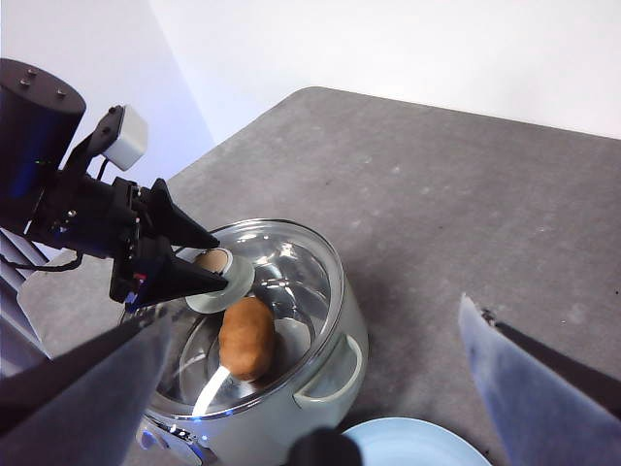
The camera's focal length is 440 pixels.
(1) how far is it the surface at (x=367, y=52) to the orange-brown potato at (x=245, y=336)
Round it.
Solution: about 68 centimetres
(2) how far is it the surface at (x=364, y=171) to the surface at (x=443, y=165)
Round it.
Solution: about 13 centimetres
(3) how far is it the surface at (x=577, y=367) to the surface at (x=398, y=67)
Round it.
Solution: about 88 centimetres
(4) how far is it the surface at (x=444, y=53) to the surface at (x=244, y=29)
Round it.
Solution: about 58 centimetres
(5) Determine whether the surface at (x=244, y=29) is positioned farther from the camera than the orange-brown potato at (x=245, y=336). Return a boolean.
Solution: true
